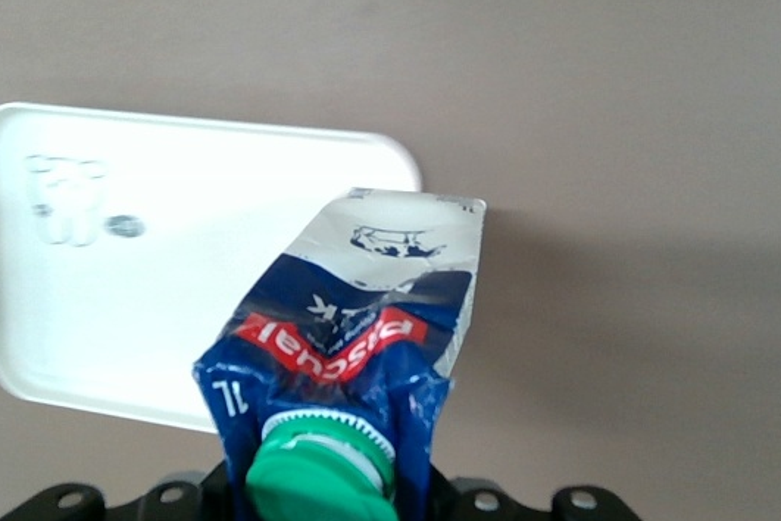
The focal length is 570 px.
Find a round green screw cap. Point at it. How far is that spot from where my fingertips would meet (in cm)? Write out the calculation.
Where the fingertips would meet: at (334, 451), depth ≈ 16.4 cm
Round green screw cap: at (319, 477), depth ≈ 10.5 cm
Forward = object depth − fingertip depth = 10.5 − 16.4 = -5.9 cm
Right of the fingertips ≈ 0.1 cm
Down from the fingertips ≈ -1.7 cm
Total distance = √(forward² + right² + down²) = √((-5.9)² + 0.1² + (-1.7)²) = 6.1 cm
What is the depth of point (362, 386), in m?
0.112
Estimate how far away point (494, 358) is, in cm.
37.7
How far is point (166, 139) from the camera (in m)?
0.383
